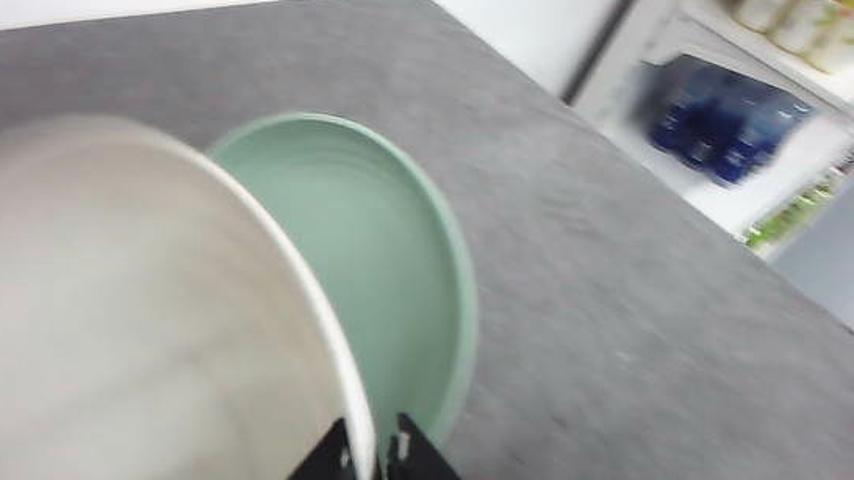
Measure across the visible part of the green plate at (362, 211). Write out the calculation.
True size: about 16.6 cm
Edges: (291, 114), (459, 407)
Size in pixels = sqrt((459 - 291)^2 + (407 - 114)^2) = 338 px
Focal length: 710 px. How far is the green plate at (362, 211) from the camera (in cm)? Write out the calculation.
Depth = focal length * true size / size in pixels = 710 * 16.6 / 338 = 34.9 cm
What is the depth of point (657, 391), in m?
0.556
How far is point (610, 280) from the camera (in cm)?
63.4
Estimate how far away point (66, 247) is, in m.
0.186
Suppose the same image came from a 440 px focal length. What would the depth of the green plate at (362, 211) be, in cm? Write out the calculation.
Depth = focal length * true size / size in pixels = 440 * 16.6 / 338 = 21.6 cm
